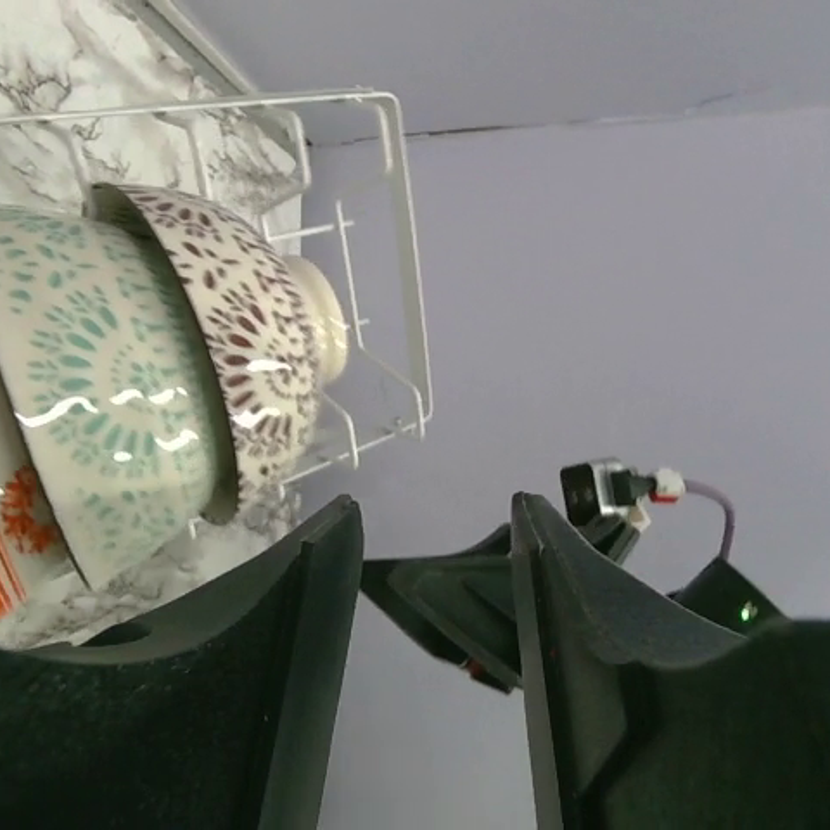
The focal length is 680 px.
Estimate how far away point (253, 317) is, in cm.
18.6
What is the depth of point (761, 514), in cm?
64.1
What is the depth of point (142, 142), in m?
0.441
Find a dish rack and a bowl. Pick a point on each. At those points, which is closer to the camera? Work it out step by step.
Dish rack: at (383, 405), depth ~ 72.2 cm
Bowl: at (90, 327), depth ~ 16.0 cm
Depths: 16.0 < 72.2
Closer: bowl
